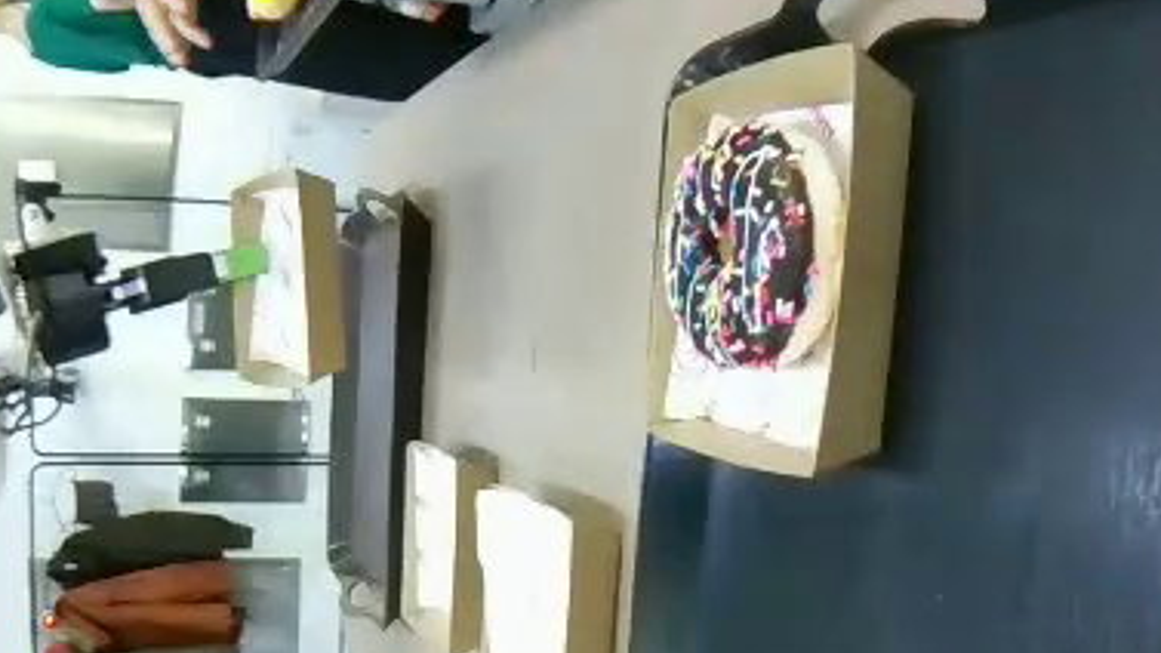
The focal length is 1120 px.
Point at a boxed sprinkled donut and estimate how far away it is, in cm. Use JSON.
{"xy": [783, 149], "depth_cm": 37.3}
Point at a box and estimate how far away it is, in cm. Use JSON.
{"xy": [839, 380], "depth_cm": 35.8}
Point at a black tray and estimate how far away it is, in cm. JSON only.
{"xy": [956, 608], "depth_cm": 34.5}
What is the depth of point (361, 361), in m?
1.125
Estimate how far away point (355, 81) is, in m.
2.758
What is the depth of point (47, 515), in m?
3.999
